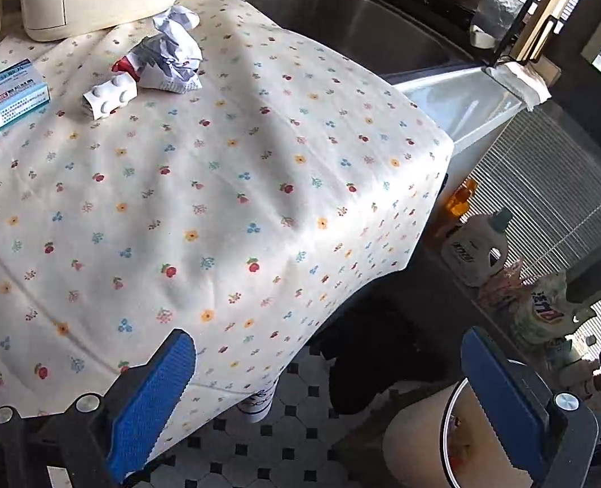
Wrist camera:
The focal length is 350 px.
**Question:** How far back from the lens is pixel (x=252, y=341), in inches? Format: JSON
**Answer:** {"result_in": 9.4}

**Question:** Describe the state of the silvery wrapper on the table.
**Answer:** crumpled

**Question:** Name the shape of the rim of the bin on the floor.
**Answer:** round

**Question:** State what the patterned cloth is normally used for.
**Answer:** It is used to cover and protect a table.

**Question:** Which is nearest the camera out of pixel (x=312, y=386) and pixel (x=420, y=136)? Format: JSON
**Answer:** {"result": "pixel (x=420, y=136)"}

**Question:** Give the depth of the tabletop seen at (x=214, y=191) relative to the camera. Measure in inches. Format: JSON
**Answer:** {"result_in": 8.2}

